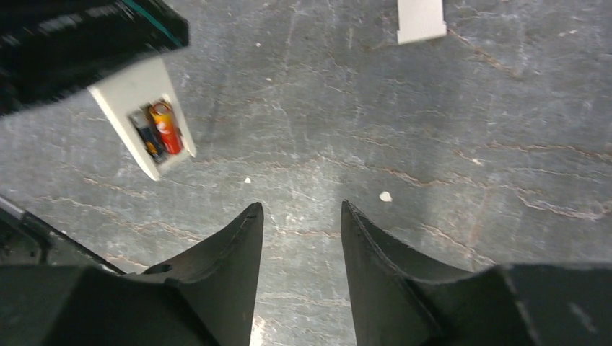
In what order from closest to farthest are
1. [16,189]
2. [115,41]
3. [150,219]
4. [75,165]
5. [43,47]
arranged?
1. [43,47]
2. [115,41]
3. [150,219]
4. [75,165]
5. [16,189]

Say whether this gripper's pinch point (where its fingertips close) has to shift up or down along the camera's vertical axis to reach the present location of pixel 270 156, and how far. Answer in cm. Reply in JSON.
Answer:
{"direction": "up", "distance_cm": 2.9}

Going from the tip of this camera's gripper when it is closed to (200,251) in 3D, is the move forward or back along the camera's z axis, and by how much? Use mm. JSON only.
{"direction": "back", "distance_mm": 63}

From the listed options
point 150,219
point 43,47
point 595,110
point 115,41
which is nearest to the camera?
point 43,47

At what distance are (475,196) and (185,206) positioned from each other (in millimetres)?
206

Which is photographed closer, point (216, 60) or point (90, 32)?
point (90, 32)

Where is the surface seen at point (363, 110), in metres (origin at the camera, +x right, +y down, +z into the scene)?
(0.037, -0.040, 0.197)

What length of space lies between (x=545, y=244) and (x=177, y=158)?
0.22 m

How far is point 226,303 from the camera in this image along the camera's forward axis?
0.08 metres

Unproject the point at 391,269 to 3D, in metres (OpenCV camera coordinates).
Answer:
(0.020, 0.022, 0.071)

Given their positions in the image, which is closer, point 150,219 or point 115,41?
point 115,41

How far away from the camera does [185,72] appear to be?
24.2 cm

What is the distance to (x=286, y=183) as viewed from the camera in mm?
218

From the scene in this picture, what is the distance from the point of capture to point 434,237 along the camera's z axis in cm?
18.7

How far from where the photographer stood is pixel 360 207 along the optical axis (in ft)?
0.66

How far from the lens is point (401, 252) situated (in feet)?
0.28

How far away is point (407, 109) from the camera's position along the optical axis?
18.8 centimetres

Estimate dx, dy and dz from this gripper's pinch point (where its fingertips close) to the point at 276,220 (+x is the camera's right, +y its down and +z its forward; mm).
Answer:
(-19, 16, 72)

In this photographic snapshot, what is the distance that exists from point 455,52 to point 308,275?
16.8cm

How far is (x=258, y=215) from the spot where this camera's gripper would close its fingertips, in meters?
0.02

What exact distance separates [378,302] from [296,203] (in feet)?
0.47

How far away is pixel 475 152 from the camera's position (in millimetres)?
176

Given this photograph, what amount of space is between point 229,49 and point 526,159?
0.20 m

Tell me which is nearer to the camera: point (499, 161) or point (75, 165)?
point (499, 161)

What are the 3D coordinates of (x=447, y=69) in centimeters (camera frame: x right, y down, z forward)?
(8.3, -6.0, 17.9)

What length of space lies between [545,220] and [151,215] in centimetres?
27.6

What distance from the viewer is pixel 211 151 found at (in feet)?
0.78
